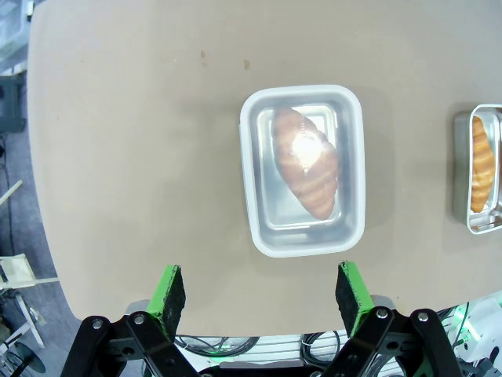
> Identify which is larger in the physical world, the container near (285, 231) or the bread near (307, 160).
the container
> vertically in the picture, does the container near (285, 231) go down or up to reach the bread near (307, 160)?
up
